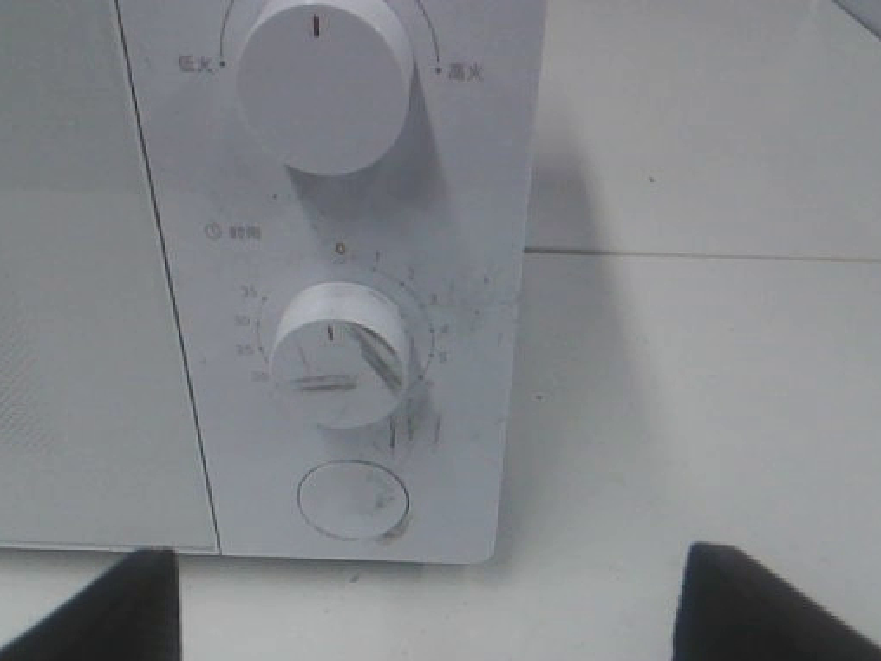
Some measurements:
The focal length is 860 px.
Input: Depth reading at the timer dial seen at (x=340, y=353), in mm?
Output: 222
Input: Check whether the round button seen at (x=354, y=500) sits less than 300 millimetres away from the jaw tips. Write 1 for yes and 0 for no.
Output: 1
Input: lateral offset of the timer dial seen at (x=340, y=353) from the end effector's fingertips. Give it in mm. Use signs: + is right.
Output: -20
